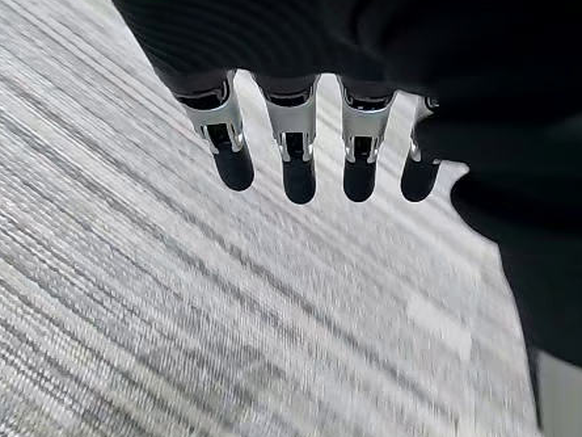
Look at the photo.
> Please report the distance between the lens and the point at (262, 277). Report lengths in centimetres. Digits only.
34.9
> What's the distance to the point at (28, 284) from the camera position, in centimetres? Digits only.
26.8
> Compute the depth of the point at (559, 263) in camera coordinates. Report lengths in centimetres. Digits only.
5.5
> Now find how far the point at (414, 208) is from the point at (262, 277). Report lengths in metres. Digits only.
0.263
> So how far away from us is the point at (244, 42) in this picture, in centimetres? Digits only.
8.2
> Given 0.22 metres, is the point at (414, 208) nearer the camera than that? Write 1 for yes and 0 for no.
0
